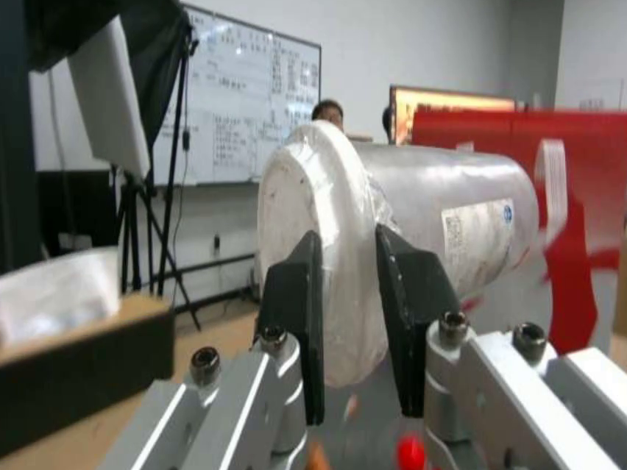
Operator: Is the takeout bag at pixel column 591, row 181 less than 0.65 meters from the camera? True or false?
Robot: True
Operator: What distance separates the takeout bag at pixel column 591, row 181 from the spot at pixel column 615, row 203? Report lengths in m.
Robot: I'd say 0.04 meters.
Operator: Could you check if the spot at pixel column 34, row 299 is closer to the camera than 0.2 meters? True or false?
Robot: False
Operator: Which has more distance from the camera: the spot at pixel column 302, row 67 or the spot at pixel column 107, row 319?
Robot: The spot at pixel column 302, row 67.
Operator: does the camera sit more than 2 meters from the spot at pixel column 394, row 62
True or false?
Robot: True
